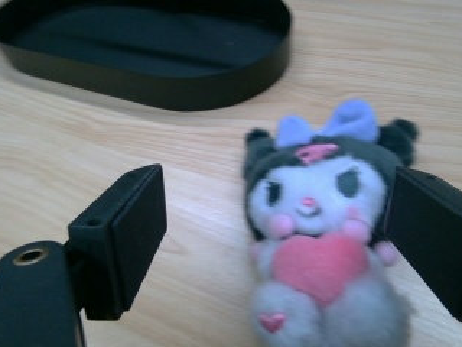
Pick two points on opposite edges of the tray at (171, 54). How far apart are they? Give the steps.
Real size ≈ 24.0 cm
Edges: (5, 55), (288, 55)
Apparent size = 288 - 5 = 283 px
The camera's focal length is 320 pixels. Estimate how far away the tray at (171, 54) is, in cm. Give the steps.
Distance from the camera = focal length × real size / apparent size = 320 × 24.0 / 283 = 27.1 cm
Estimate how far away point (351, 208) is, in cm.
11.7
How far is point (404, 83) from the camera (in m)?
0.240
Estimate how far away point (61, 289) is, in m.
0.054
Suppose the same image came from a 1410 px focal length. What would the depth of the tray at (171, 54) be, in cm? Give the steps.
Distance from the camera = focal length × real size / apparent size = 1410 × 24.0 / 283 = 119.6 cm
